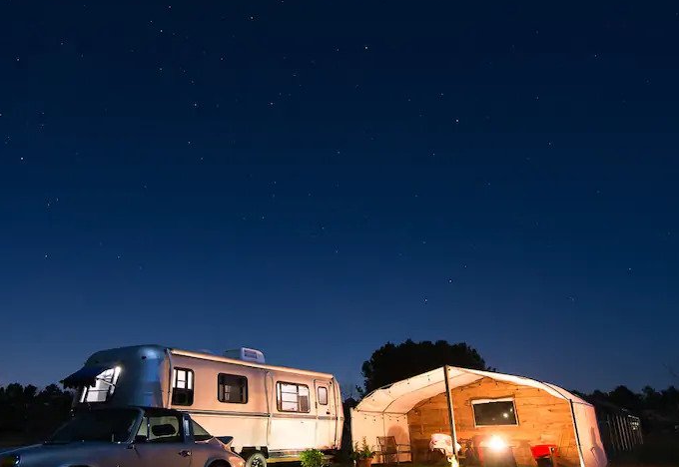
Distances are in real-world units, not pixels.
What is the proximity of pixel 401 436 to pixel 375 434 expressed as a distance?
7.14 feet

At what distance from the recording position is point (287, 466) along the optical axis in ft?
54.0

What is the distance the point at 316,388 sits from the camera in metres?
16.7

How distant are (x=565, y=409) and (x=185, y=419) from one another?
51.7ft

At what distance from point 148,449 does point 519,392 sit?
662 inches

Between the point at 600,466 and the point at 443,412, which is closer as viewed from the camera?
the point at 600,466

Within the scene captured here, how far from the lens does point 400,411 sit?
22.9 m

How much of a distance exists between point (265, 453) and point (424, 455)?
10708mm

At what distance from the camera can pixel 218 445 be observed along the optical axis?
910 cm

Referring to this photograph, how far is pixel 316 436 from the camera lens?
16288 mm

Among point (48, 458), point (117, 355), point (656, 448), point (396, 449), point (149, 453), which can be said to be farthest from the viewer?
point (656, 448)

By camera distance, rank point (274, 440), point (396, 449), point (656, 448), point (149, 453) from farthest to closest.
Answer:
point (656, 448), point (396, 449), point (274, 440), point (149, 453)

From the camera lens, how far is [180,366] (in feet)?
40.8

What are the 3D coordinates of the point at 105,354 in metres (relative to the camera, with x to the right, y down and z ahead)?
(-5.49, 2.87, 12.74)

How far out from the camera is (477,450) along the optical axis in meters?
19.5

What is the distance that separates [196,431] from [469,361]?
50.0 metres

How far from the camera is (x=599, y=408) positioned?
37533mm

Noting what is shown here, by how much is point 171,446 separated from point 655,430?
90531mm

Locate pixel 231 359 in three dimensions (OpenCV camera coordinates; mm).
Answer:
(-2759, 3234, 13948)

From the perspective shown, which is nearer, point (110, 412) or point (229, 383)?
point (110, 412)

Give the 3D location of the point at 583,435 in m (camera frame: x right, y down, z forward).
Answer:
(7.77, 6.50, 18.02)

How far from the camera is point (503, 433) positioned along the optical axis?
21124mm

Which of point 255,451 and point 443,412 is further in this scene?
point 443,412
